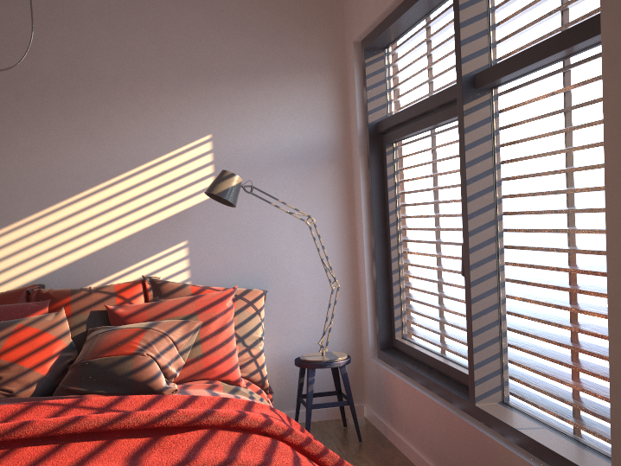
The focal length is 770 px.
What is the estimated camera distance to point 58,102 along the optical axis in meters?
4.59

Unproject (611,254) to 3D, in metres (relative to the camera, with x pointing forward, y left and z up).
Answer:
(2.14, -0.82, -0.06)

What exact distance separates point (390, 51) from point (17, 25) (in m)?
2.20

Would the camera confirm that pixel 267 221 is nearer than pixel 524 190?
No

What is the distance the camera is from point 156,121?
4702mm

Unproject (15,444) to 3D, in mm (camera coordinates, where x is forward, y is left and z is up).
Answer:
(2710, 1083, -775)

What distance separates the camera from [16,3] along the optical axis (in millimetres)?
4547

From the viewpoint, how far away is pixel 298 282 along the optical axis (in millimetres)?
4876

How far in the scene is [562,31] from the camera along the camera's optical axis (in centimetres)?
256

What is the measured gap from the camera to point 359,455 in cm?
415

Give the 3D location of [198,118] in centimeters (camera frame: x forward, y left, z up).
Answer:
(475, 69, 70)

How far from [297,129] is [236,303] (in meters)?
1.18

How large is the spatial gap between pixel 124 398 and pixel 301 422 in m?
2.00

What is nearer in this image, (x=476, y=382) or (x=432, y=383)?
(x=476, y=382)

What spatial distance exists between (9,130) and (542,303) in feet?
10.7

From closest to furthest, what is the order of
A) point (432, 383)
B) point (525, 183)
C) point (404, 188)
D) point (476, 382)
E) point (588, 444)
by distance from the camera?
point (588, 444)
point (525, 183)
point (476, 382)
point (432, 383)
point (404, 188)

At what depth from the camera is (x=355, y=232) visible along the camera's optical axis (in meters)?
4.94

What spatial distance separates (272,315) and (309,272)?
36cm

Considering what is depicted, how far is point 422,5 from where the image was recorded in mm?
3800

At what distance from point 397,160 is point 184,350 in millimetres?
1688

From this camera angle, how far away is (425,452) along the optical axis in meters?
3.81

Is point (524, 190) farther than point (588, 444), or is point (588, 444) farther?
point (524, 190)

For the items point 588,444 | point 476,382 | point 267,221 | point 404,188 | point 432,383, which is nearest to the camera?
point 588,444
